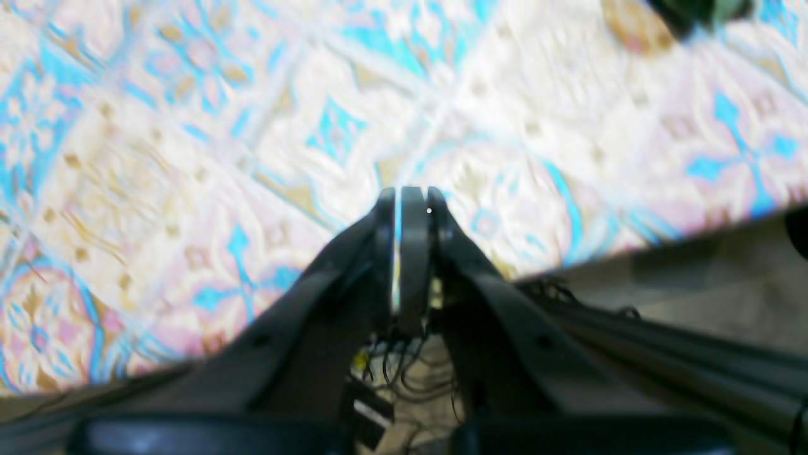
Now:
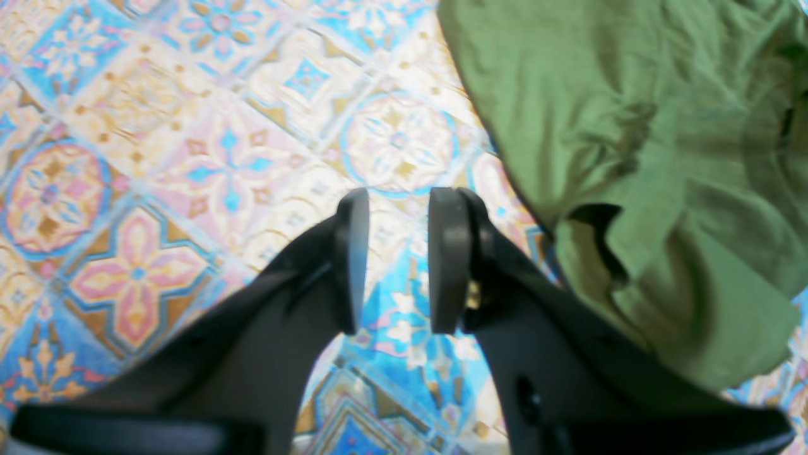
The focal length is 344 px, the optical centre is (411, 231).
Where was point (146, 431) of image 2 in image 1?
on the gripper
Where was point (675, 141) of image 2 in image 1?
out of view
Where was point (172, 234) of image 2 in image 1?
out of view
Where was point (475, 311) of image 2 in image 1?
on the gripper
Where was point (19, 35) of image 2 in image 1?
out of view
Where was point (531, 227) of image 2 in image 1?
out of view
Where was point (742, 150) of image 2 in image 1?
out of view
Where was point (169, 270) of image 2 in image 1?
out of view
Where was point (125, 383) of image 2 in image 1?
on the gripper
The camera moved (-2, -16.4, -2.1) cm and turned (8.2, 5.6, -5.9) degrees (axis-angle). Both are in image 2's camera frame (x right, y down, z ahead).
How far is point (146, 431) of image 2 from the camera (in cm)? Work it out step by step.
In image 1: it moves with the camera, so can't triangulate
Depth by eye ≈ 4.0 cm
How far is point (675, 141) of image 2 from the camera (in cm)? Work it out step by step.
In image 1: out of view, so can't triangulate
Depth by eye ≈ 25.9 cm
